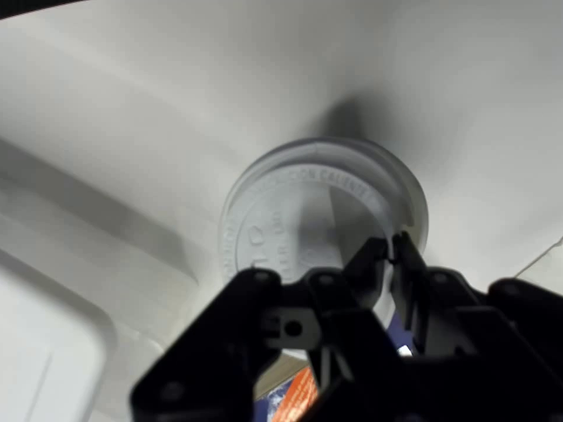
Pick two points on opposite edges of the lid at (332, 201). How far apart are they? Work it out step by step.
Real size ≈ 9.0 cm
Opposite edges: (221, 231), (414, 179)
Size in pixels = √((414 − 221)² + (231 − 179)²) = 200 px
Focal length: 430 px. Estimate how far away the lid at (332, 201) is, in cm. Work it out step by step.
Depth = focal length × real size ÷ size in pixels = 430 × 9.0 ÷ 200 = 19.4 cm
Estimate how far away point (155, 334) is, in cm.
32.4
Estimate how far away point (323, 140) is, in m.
0.186
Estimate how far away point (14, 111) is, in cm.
31.0
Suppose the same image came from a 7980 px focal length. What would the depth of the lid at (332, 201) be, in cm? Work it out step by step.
Depth = focal length × real size ÷ size in pixels = 7980 × 9.0 ÷ 200 = 359.1 cm
